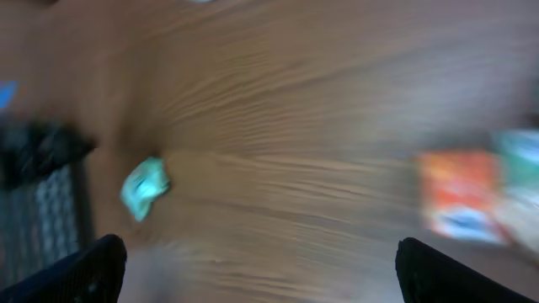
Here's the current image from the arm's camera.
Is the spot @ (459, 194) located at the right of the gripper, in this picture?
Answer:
yes
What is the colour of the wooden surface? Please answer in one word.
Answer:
Brown
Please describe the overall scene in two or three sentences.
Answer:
The blurry photo looks down at a wood-grain surface, with two dark gripper fingers entering from the bottom corners. A small teal item lies towards the left, near a dark, ridged object at the left edge. On the right are an orange and white item and a partly visible green and white item, and much of the middle of the surface is clear.
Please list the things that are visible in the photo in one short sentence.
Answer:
The photo shows a small crumpled-looking item, a colourful package-like item, some partly visible items at the edges, two gripper fingers and a wood-grain surface.
